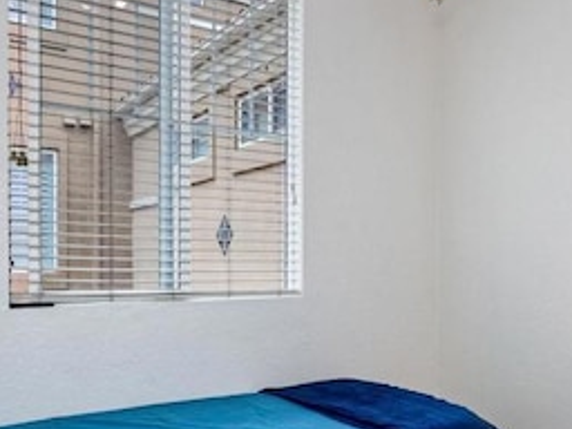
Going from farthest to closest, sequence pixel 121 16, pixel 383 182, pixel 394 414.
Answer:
1. pixel 383 182
2. pixel 121 16
3. pixel 394 414

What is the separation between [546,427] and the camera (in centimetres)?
264

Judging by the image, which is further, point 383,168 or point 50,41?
point 383,168

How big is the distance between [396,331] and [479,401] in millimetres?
549

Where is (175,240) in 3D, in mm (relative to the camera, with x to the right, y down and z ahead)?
(-437, 117, 2662)

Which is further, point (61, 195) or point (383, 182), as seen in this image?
point (383, 182)

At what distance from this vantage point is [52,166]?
2.48 meters

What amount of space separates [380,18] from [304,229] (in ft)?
3.80

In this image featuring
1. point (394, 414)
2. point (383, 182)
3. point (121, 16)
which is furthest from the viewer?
point (383, 182)

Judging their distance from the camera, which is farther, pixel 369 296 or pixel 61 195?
pixel 369 296

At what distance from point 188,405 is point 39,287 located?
70 cm

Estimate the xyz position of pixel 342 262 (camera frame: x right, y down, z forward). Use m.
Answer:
(0.29, 0.24, 3.00)

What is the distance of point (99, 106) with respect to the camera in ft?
8.51

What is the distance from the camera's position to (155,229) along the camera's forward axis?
8.71 feet

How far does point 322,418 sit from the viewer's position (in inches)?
86.6

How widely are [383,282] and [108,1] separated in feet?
5.64

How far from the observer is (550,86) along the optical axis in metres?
2.74

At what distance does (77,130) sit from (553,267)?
206cm

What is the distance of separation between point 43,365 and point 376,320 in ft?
4.97

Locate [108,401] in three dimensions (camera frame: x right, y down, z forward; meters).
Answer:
(-0.66, 0.72, 2.43)

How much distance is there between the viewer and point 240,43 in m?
2.90

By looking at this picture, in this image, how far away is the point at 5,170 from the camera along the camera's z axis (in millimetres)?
2337

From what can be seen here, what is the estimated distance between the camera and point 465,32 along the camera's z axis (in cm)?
323
